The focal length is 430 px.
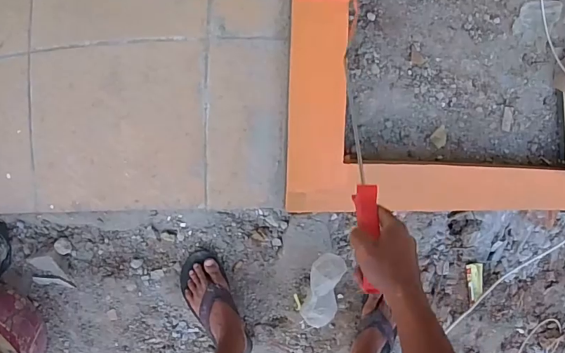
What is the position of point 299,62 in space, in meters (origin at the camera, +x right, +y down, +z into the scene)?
(0.033, -0.230, 0.849)

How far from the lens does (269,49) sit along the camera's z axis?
34.13 inches

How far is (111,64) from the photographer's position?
2.781 ft

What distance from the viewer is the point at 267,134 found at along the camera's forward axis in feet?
2.932

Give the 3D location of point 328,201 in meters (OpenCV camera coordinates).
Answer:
(0.097, 0.054, 0.922)

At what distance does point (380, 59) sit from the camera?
3.093 ft

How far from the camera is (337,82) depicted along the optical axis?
859mm

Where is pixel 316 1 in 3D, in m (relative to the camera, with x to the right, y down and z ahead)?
(0.066, -0.354, 0.816)

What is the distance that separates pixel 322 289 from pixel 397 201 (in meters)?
0.303

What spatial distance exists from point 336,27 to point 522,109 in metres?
0.562

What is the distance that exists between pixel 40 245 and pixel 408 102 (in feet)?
3.126

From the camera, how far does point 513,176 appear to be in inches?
41.77

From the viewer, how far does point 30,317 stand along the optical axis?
2.980ft

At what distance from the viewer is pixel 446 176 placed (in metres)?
1.044

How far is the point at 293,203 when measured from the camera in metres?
0.921
